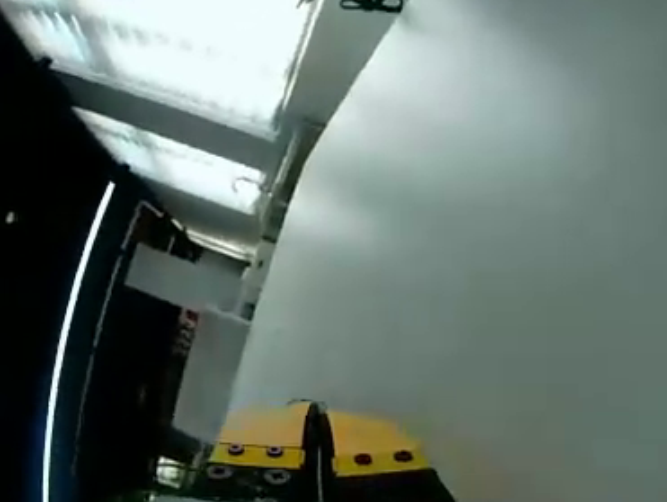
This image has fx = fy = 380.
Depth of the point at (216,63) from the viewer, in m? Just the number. 1.511
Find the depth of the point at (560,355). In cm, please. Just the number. 7.4
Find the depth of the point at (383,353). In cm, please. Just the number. 16.4
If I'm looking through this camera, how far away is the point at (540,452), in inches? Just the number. 2.6
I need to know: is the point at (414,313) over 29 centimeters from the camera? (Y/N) N
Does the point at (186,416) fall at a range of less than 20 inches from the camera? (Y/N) N
